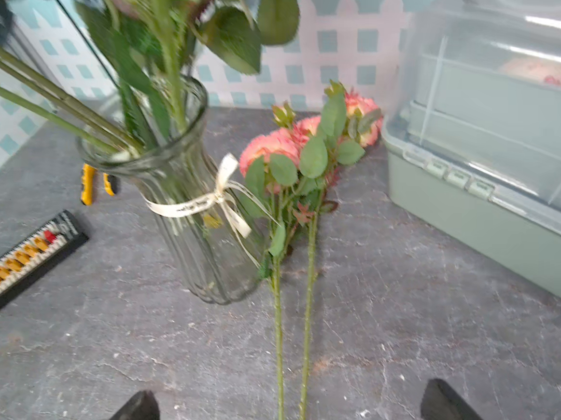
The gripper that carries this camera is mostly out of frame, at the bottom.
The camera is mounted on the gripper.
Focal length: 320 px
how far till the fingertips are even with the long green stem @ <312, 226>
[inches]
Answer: 11.9 in in the pointing direction.
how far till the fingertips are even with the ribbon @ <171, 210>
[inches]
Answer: 7.2 in in the pointing direction.
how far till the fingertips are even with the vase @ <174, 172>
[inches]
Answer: 6.8 in in the pointing direction.
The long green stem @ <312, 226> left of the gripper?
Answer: No
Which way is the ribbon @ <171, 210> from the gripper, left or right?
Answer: Left, no doubt.
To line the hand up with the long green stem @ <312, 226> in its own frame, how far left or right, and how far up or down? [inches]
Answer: It's 1.3 in to the right and 3.5 in down.
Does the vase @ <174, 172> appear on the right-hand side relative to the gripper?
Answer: No
